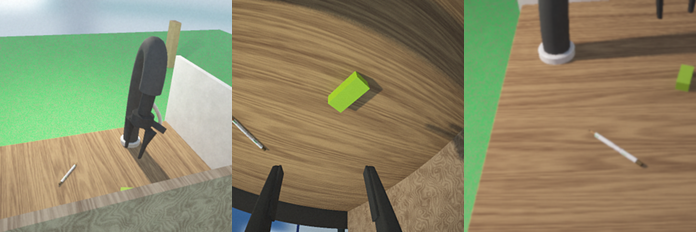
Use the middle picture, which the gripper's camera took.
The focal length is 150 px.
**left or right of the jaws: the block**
The answer is right.

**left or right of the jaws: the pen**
The answer is left.

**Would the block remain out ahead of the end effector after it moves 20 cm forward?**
no

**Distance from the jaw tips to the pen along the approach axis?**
That'd be 18.1 cm.

